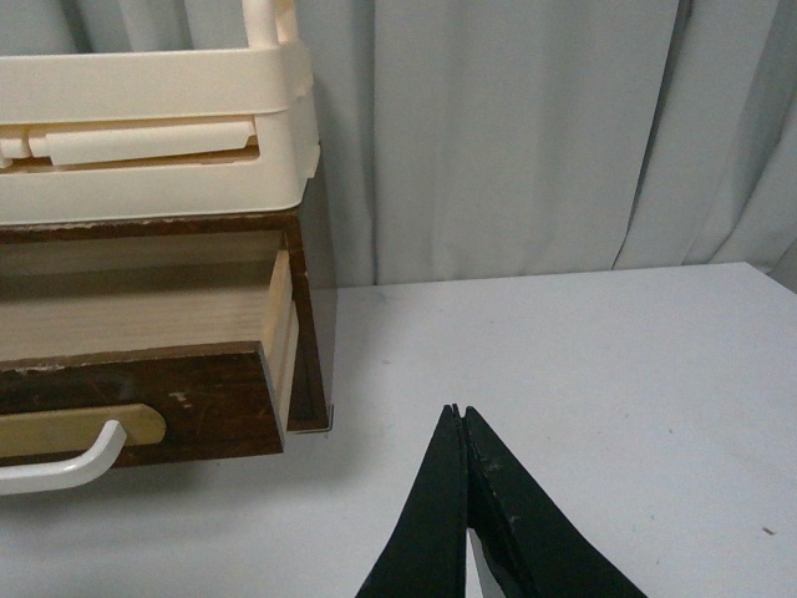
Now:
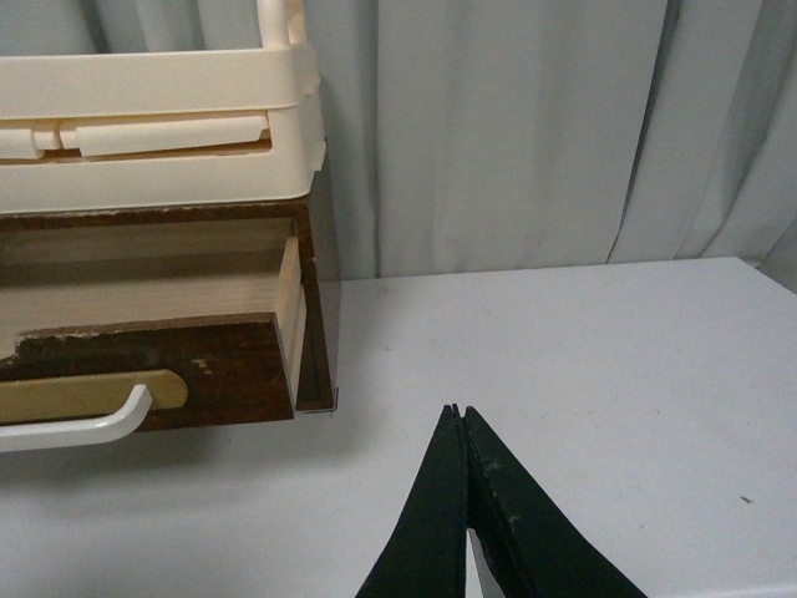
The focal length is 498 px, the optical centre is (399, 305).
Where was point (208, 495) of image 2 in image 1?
[195, 524]
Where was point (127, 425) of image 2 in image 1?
[98, 466]
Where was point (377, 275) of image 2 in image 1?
[375, 283]
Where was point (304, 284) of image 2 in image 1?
[295, 300]
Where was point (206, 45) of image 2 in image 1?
[192, 43]
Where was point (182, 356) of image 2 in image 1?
[159, 389]
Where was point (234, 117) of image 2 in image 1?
[219, 123]
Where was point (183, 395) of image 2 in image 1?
[161, 430]
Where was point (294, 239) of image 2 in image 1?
[285, 253]
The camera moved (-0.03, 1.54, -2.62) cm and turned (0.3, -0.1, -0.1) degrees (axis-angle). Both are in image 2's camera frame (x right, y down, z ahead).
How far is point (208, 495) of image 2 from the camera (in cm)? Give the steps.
In image 1: (195, 524)
Lens distortion: small
With the camera's turn undone = (195, 524) rotated by (-0.3, 0.1, 0.1) degrees = (195, 527)
Parallax in y = 527 - 495 = 32 px
Pixels from centre = 527 - 305 = 222 px
Depth = (focal length * move down - pixels from centre * move ahead) / parallax = (498 * 1.54 - 222 * (-2.62)) / 32 = (766.92 - (-581.64)) / 32 = 1348.56 / 32 = 42.1 cm
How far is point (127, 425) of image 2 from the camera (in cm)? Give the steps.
In image 1: (98, 466)
Lens distortion: small
With the camera's turn undone = (98, 466) rotated by (-0.3, 0.1, 0.1) degrees = (98, 468)
Parallax in y = 468 - 425 = 43 px
Pixels from centre = 468 - 305 = 163 px
Depth = (focal length * move down - pixels from centre * move ahead) / parallax = (498 * 1.54 - 163 * (-2.62)) / 43 = (766.92 - (-427.06)) / 43 = 1193.98 / 43 = 27.8 cm
